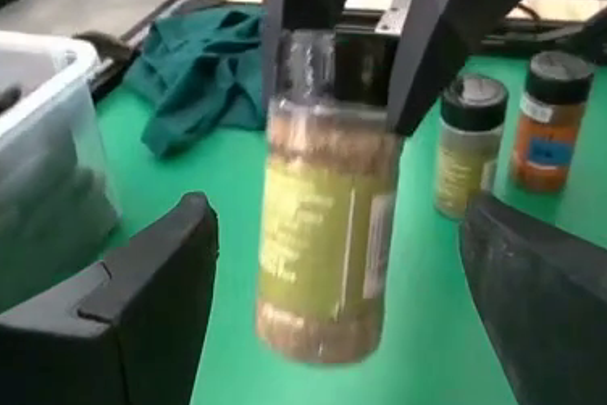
**Question:** Seen from the wrist camera, if a straight sideways move brings the gripper against the black lid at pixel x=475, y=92, which side of the black lid, left or right, gets touched?
**Answer:** Left

**Question:** Facing the same way as the lens, would the black lid be off to your left or right?
**Answer:** Right

